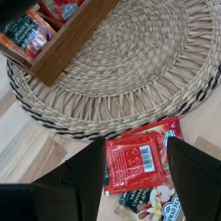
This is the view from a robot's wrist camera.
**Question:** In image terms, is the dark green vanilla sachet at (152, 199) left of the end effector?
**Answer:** No.

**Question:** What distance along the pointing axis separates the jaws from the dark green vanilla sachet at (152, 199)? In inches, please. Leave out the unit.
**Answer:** 3.3

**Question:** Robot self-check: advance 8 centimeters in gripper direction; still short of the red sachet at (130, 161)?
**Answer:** Yes.

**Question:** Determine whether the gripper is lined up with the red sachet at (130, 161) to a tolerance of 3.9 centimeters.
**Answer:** No.

